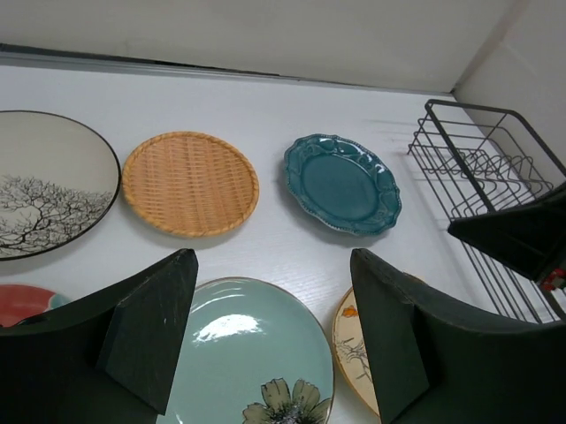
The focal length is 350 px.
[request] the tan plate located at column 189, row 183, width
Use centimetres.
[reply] About 17.2 centimetres across.
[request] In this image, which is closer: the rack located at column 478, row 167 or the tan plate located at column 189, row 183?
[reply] The tan plate, I think.
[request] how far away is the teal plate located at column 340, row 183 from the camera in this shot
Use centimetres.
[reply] 56.7 centimetres.
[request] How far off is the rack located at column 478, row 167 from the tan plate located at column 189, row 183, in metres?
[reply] Best guess: 0.610 metres.
